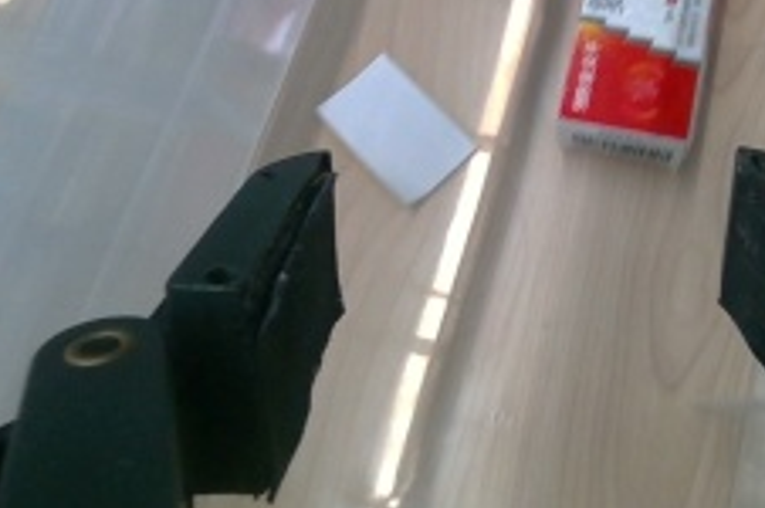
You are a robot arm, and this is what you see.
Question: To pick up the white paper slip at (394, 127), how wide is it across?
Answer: 3.3 cm

